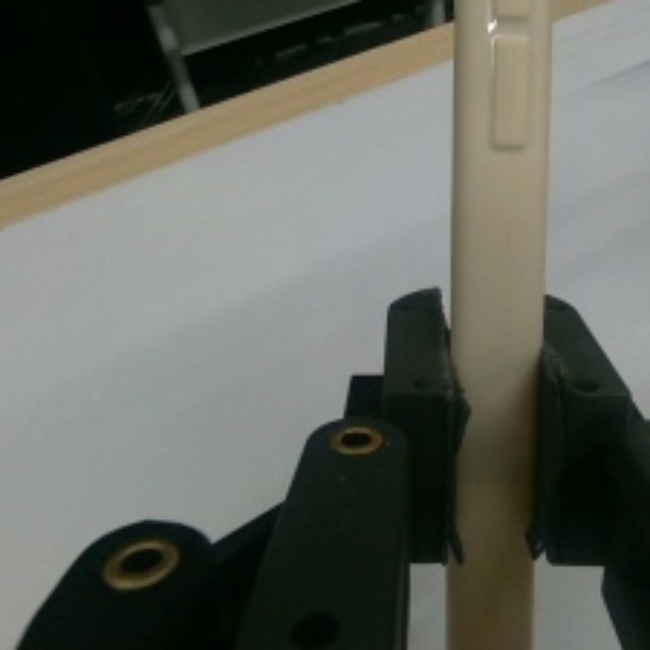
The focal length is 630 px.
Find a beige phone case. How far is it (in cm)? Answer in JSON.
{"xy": [501, 174], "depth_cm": 8.3}
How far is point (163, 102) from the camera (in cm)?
151.4
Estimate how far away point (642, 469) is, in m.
0.067
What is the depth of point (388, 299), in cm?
26.6
